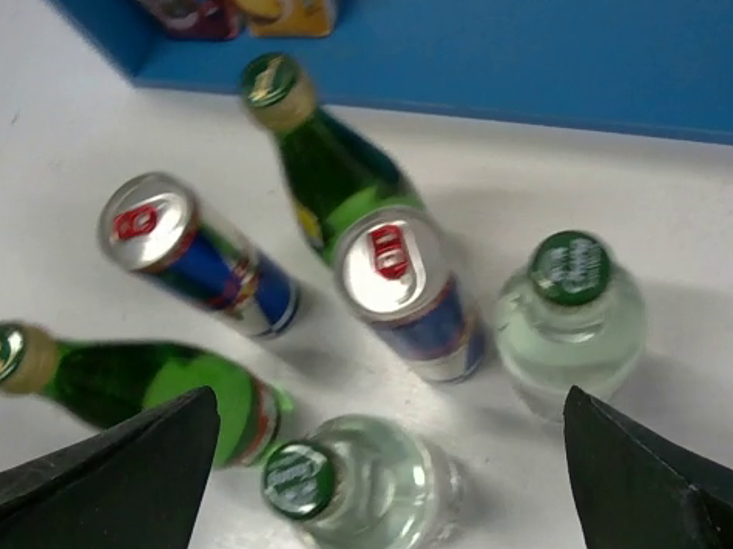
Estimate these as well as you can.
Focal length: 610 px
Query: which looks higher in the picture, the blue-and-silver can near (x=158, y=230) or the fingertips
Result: The blue-and-silver can near (x=158, y=230).
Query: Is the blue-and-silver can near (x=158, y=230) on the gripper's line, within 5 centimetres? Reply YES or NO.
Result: NO.
